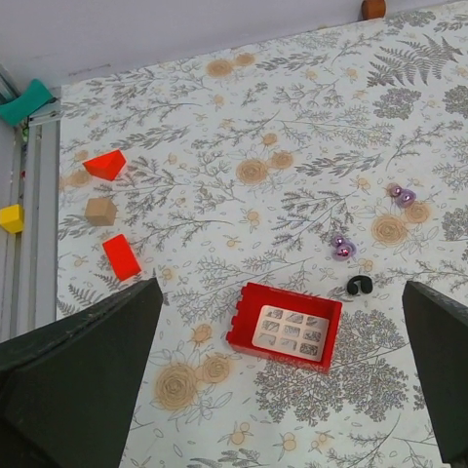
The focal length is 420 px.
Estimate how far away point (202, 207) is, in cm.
50.4
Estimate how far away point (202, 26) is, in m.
0.62
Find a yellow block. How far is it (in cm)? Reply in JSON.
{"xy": [11, 214], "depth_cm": 54.3}
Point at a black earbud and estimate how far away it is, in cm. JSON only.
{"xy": [364, 280], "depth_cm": 43.8}
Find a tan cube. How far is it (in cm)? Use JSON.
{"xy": [100, 212], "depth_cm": 48.0}
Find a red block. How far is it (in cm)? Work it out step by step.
Location: (102, 166)
Opposite edges: (91, 173), (125, 160)
Size in the image = sqrt((125 - 91)^2 + (173 - 160)^2) = 36 px
Physical size ≈ 4.5 cm
Distance = focal length * physical size / size in the image = 420 * 4.5 / 36 = 52.5 cm
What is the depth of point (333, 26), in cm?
66.2
